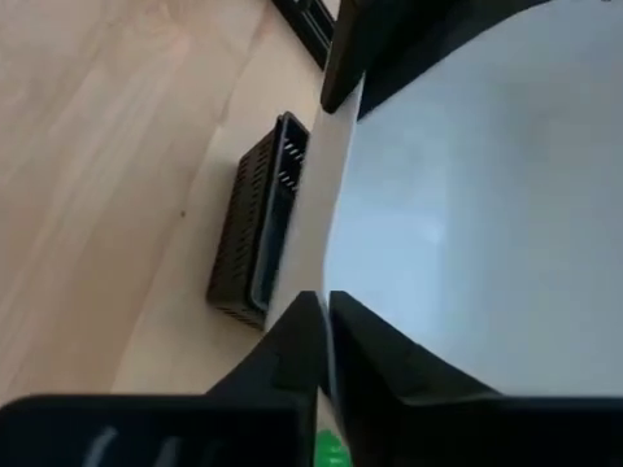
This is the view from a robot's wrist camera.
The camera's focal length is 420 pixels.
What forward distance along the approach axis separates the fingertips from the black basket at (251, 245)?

About 14.0 centimetres.

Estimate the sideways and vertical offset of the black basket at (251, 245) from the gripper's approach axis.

Left: 2.8 centimetres / down: 3.9 centimetres.

